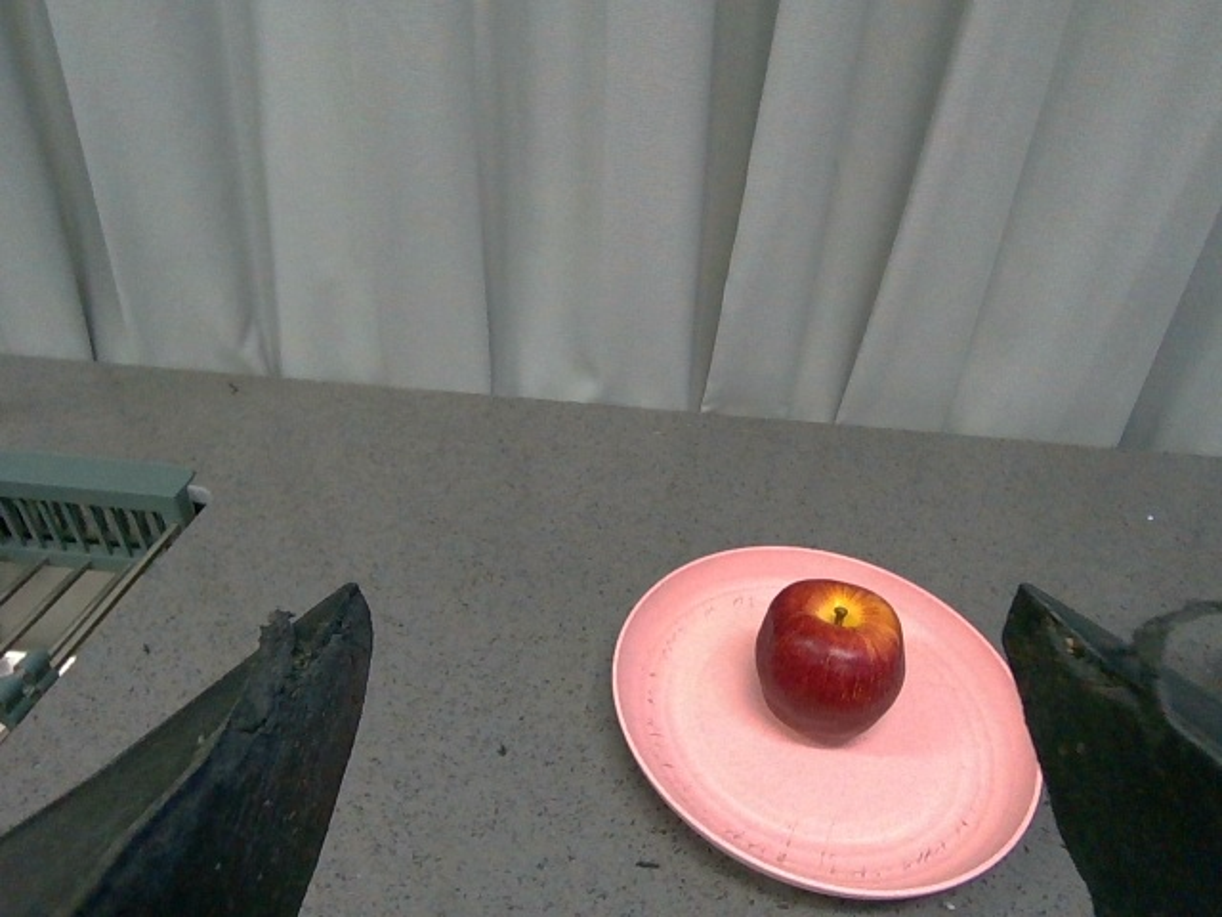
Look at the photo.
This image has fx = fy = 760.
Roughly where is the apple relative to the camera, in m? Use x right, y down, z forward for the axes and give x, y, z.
0.109, 0.085, 0.379
